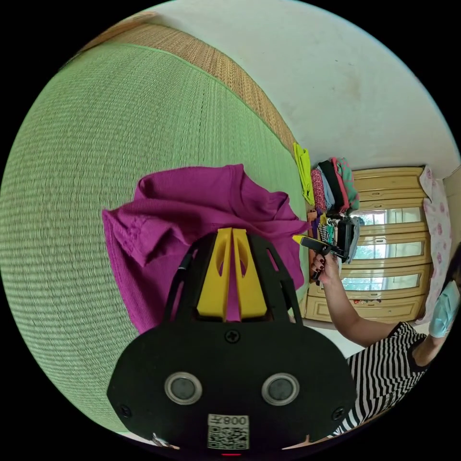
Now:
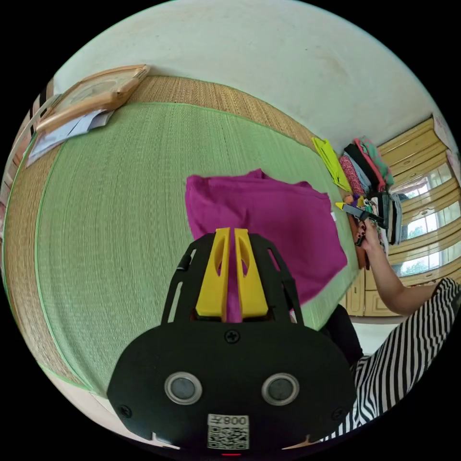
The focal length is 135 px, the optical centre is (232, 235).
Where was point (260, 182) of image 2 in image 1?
[239, 183]
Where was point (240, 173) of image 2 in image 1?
[211, 160]
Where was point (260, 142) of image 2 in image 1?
[246, 129]
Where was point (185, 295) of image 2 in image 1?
on the gripper
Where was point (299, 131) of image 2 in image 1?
[285, 132]
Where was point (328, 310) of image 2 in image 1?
hidden
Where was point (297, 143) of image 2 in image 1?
[281, 144]
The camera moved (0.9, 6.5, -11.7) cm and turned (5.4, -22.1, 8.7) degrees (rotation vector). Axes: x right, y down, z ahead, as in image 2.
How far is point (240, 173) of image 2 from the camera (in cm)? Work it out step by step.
Same point in image 1: (211, 160)
Lens distortion: too large to triangulate
Depth by eye ≈ 33.8 cm
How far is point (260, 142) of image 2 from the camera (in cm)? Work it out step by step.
Same point in image 1: (246, 129)
Lens distortion: too large to triangulate
Depth by eye ≈ 41.6 cm
